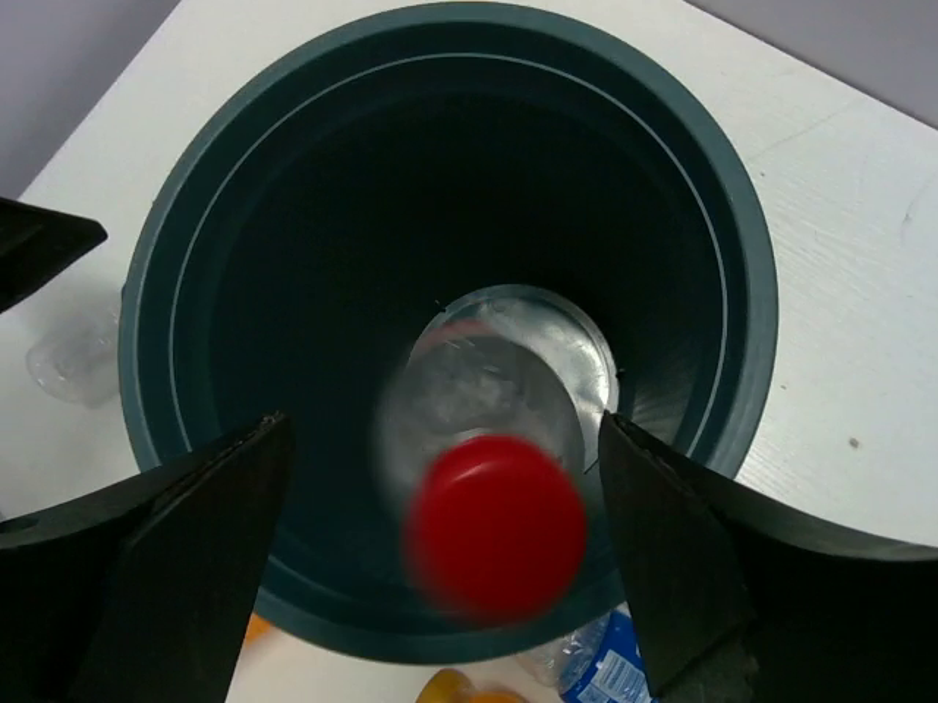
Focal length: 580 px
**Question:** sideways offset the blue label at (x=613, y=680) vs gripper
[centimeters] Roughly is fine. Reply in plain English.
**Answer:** Measured left/right from the fingertips, the blue label at (x=613, y=680) sits 9 cm to the right.

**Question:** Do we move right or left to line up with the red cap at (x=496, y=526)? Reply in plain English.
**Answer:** Measured against the claw, the red cap at (x=496, y=526) lies right.

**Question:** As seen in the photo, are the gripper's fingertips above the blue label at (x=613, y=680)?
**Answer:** Yes.

